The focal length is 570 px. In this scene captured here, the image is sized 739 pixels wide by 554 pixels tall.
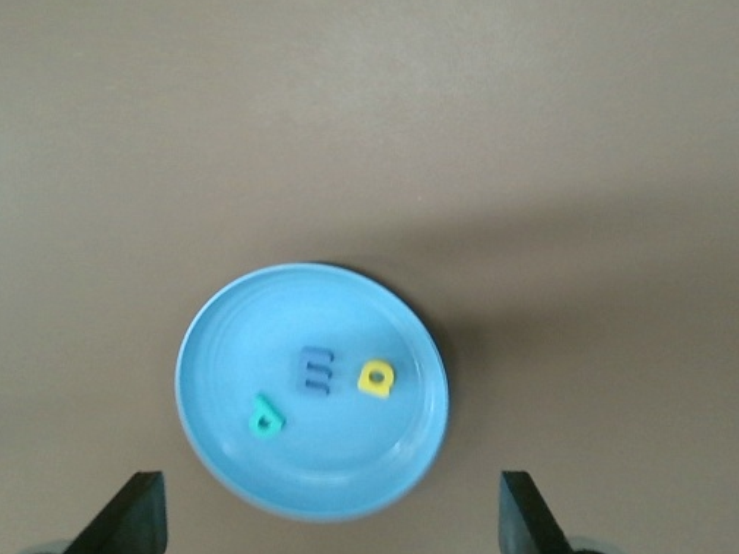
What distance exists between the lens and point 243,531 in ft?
1.529

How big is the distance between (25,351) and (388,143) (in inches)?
13.01

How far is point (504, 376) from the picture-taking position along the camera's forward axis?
409 millimetres

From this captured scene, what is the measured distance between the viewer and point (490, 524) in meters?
0.439

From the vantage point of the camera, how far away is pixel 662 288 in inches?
15.04

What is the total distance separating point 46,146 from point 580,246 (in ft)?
1.262

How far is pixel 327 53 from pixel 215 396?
25.9 centimetres

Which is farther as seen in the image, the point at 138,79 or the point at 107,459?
the point at 107,459

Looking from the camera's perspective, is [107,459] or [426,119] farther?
[107,459]

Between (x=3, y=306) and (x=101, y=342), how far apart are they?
8.4 cm

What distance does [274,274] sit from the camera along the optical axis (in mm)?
386

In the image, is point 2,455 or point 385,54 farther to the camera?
point 2,455

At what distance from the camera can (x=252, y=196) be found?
1.309 ft

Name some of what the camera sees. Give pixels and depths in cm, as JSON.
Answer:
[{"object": "blue plate", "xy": [212, 351], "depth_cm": 41.6}]

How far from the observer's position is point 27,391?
0.458m

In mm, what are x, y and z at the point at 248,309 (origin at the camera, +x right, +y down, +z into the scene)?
(-87, 23, 407)

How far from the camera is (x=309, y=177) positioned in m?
0.391

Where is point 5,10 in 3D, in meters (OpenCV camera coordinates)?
(-0.252, -0.185, 0.387)
